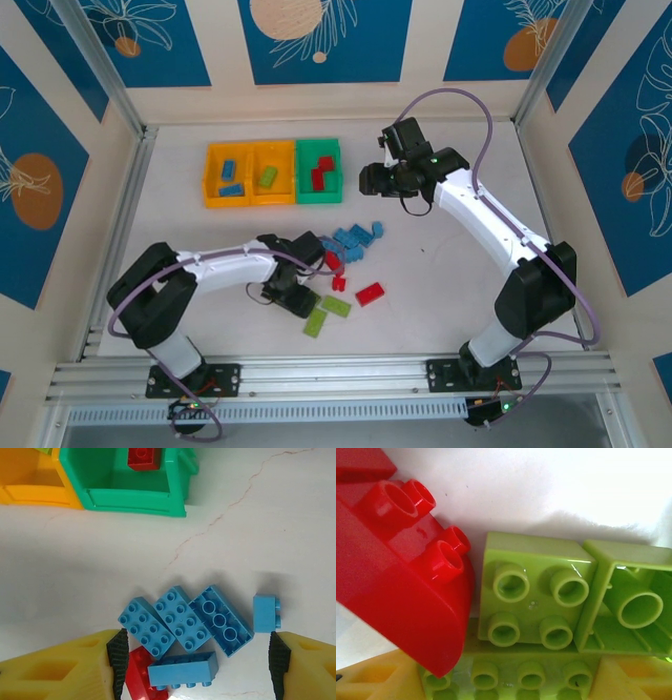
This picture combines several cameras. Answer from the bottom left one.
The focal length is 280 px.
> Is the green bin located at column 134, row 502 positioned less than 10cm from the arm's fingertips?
No
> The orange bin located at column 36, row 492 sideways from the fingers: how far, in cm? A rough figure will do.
About 19cm to the left, I think.
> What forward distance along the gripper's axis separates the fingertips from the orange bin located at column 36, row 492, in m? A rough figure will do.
0.24m.
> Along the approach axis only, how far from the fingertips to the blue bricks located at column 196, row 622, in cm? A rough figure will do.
Close to 14cm.
